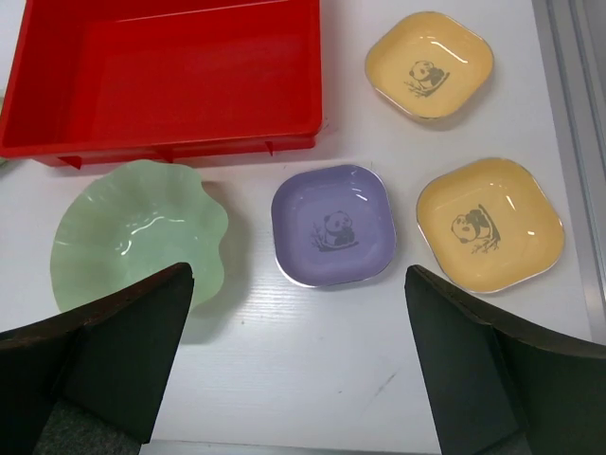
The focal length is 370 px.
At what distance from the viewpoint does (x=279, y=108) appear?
0.526 m

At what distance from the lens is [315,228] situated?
1.562ft

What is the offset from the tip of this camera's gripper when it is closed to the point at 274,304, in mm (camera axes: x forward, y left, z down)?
(311, 40, 80)

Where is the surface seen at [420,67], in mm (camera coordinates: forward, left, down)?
(514, -152, -218)

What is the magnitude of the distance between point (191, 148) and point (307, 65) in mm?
209

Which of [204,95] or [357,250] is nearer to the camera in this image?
[357,250]

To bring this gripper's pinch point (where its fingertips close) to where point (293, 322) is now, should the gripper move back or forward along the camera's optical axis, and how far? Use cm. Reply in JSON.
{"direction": "forward", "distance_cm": 30.2}

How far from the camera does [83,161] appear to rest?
0.533 m

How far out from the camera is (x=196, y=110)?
1.786 feet

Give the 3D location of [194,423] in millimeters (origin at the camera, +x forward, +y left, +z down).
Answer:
(437, 139, 235)

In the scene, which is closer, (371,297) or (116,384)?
(116,384)

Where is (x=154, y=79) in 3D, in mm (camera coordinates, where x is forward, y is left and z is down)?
(569, 242, -225)

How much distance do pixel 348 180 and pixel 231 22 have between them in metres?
0.328

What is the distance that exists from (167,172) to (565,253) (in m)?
0.492

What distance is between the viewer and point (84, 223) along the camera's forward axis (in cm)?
47.3

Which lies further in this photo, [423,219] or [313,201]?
[313,201]

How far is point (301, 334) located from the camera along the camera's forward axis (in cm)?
44.6

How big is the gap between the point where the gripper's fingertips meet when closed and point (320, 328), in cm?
31.5

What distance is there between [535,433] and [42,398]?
0.091 metres

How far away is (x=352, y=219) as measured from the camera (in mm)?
473

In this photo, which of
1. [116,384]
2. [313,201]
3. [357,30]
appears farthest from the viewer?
[357,30]

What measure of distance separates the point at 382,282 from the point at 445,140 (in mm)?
203

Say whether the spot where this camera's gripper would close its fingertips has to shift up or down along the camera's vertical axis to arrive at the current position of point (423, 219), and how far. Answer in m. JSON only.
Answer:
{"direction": "up", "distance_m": 0.026}

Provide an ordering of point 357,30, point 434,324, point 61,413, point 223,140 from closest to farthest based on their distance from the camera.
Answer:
point 61,413, point 434,324, point 223,140, point 357,30

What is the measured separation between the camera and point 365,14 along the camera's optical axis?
21.77 inches

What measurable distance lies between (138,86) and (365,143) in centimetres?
36.1

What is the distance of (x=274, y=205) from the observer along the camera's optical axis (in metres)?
0.462
